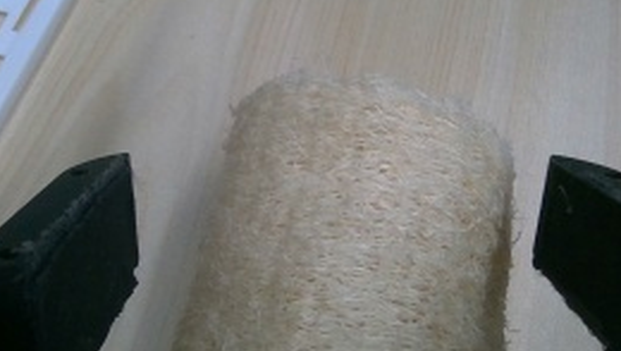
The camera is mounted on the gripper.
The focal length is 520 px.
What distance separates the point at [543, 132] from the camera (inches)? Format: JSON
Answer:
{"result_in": 6.4}
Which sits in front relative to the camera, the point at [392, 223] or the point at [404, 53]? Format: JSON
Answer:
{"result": "point at [392, 223]"}
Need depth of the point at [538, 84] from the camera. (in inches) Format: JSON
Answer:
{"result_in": 6.6}
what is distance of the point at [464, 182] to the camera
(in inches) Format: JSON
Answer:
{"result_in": 3.7}
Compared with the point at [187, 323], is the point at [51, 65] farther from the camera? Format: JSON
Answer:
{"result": true}
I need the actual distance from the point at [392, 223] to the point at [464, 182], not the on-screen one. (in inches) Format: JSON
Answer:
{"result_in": 0.7}
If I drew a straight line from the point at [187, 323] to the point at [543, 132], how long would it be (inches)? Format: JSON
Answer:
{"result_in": 4.8}
